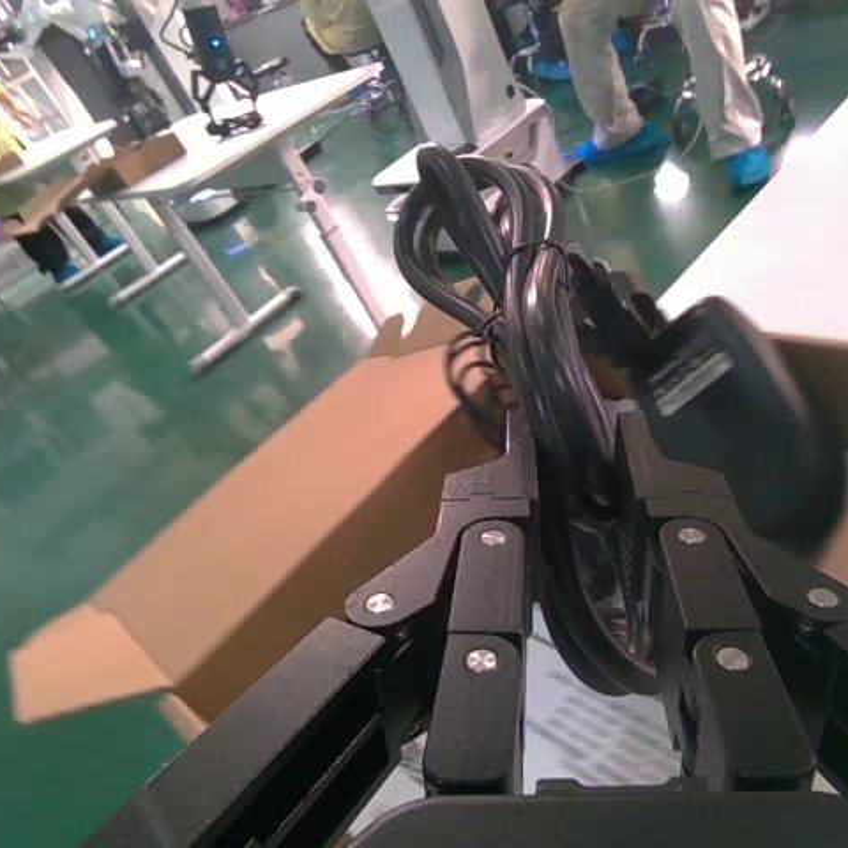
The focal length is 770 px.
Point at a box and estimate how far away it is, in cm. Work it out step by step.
Position in the image: (159, 151)
Edge pixels: (89, 187), (179, 142)
Span in the image = sqrt((179 - 89)^2 + (187 - 142)^2) = 101 px
Physical span: about 23.2 cm
Distance from the camera = focal length * physical span / span in the image = 770 * 23.2 / 101 = 176.9 cm
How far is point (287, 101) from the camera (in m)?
1.851
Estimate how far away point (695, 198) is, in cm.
222.3
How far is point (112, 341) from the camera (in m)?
3.316
